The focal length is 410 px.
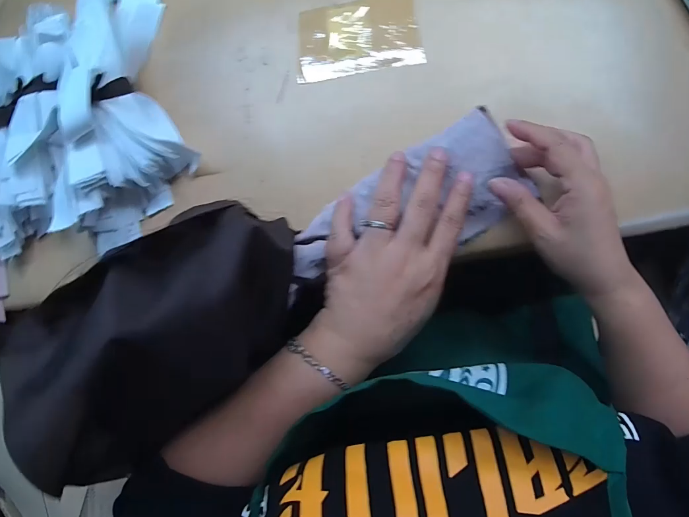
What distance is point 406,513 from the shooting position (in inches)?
7.17

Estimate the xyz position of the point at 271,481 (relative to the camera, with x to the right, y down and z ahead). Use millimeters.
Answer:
(-46, 135, 217)

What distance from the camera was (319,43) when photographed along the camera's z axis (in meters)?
0.307

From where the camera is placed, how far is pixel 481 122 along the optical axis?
26.3 cm

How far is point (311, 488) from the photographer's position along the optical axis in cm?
20.1

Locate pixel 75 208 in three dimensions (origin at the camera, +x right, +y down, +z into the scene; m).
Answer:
(-0.236, -0.039, 0.296)

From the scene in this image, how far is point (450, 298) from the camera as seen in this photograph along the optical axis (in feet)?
1.221

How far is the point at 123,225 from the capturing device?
344mm

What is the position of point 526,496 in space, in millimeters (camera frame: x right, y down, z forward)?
(93, 129, 173)

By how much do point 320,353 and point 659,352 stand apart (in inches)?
9.06

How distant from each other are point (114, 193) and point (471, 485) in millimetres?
368

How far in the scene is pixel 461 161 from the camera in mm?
271

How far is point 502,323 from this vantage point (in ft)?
1.170

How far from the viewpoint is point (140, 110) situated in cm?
31.5
